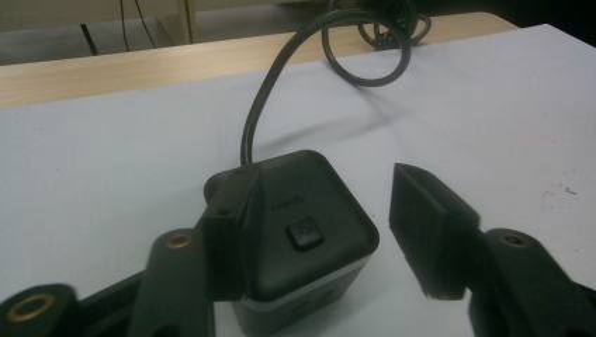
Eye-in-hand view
Okay, pixel (560, 212) versus the black cube-shaped power block @ (302, 225): which one's closer to the camera? Tell me briefly. The nearer one is the black cube-shaped power block @ (302, 225).
Okay, pixel (453, 316) versus pixel (34, 127): which one's closer to the camera? Tell me briefly. The nearer one is pixel (453, 316).
Okay, pixel (370, 16) versus pixel (20, 274): which one's closer to the camera? Tell me briefly. The nearer one is pixel (20, 274).
